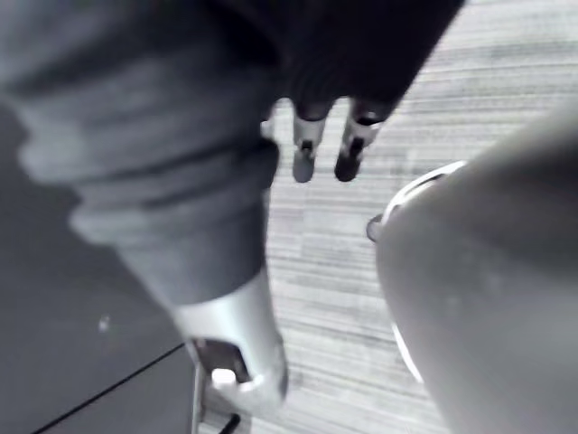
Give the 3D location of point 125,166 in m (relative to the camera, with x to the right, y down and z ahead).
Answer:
(-0.023, -0.009, 0.041)

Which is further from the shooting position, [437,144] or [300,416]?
[300,416]

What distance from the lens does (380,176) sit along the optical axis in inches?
24.31

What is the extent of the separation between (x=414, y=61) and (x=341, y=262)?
58.5cm

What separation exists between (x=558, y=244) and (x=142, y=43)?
132mm

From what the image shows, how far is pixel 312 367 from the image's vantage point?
65.2 centimetres

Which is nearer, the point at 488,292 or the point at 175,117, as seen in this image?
the point at 175,117

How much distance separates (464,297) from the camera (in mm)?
119

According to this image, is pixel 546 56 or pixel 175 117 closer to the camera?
pixel 175 117

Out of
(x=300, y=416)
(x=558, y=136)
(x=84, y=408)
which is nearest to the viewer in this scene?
(x=558, y=136)

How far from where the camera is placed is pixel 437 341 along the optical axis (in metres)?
0.129

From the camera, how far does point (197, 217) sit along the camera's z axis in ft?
0.159

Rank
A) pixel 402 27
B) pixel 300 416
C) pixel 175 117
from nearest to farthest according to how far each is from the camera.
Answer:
pixel 175 117 < pixel 402 27 < pixel 300 416

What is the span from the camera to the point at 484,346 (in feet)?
0.354

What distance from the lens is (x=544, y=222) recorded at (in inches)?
4.06

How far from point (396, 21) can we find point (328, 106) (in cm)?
4.0

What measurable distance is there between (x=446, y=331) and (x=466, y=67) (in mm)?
646

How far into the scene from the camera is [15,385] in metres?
0.224

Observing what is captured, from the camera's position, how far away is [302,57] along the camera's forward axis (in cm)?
6.5

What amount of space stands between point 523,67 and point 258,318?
0.734 meters

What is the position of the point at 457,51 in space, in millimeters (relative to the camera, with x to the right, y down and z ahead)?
(355, -354, 569)

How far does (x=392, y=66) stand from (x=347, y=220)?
0.579m

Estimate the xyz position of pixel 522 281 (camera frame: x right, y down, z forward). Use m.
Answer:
(0.087, 0.021, 0.101)
